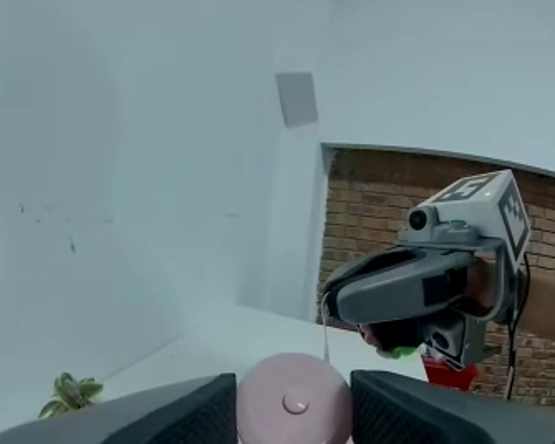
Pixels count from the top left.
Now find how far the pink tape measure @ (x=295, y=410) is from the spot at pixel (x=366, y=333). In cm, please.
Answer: About 11.7 cm
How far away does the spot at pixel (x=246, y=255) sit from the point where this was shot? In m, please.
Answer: About 0.859 m
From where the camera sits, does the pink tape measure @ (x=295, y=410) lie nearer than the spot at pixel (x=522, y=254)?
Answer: Yep
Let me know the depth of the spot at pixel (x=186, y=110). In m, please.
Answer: About 0.538 m
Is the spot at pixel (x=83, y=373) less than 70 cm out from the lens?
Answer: Yep
